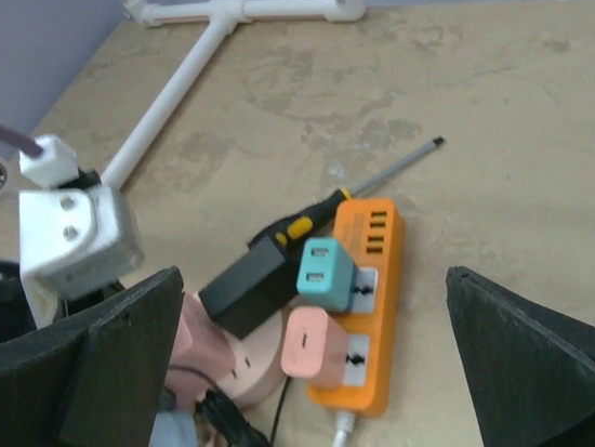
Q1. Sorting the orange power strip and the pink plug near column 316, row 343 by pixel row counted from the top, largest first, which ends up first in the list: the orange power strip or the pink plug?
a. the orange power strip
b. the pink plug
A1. b. the pink plug

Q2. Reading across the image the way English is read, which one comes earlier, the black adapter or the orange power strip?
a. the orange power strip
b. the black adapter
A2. b. the black adapter

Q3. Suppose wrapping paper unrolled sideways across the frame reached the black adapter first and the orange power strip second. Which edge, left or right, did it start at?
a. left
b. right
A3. a. left

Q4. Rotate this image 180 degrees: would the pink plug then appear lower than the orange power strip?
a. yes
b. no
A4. b. no

